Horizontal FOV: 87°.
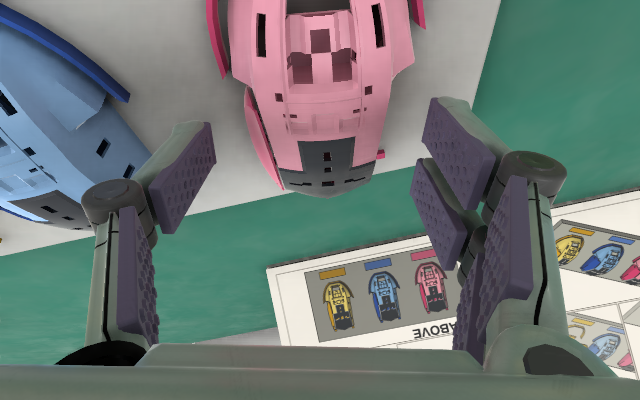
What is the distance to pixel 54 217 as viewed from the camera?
14.7 cm

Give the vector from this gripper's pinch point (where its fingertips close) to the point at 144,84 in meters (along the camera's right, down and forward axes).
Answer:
(-0.072, -0.033, 0.012)

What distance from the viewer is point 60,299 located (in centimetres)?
33.9

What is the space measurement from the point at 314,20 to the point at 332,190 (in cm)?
8.6

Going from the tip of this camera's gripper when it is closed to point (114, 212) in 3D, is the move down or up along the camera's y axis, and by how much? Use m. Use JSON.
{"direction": "down", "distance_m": 0.018}

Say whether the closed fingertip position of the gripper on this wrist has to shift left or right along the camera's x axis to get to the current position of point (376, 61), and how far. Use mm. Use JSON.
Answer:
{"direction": "right", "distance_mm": 20}

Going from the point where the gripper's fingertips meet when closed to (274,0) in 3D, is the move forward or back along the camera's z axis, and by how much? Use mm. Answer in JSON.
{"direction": "back", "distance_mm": 30}

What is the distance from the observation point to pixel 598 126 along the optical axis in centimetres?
22.8

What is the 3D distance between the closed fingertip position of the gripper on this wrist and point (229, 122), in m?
0.060

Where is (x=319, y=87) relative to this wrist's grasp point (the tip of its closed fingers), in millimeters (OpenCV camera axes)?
(1, -22, -17)

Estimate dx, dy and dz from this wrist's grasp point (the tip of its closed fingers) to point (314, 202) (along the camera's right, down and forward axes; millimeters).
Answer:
(-3, 17, 127)

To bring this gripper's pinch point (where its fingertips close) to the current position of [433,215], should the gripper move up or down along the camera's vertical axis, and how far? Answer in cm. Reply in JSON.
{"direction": "down", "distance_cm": 2.1}

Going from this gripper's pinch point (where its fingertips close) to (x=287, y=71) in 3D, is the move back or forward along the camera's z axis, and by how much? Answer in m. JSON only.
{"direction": "back", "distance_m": 0.022}

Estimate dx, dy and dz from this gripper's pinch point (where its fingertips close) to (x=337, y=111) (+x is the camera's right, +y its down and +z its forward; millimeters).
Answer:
(7, -16, -13)

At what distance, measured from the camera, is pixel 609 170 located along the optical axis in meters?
0.279

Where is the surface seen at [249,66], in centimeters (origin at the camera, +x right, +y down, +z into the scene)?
(-2.4, -4.5, 11.4)

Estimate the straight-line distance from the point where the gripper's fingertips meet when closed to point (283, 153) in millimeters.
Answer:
16

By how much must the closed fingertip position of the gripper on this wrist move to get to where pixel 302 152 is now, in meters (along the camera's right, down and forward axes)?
(-0.006, -0.003, 0.002)

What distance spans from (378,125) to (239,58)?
0.056 m

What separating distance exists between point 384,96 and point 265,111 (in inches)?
1.66
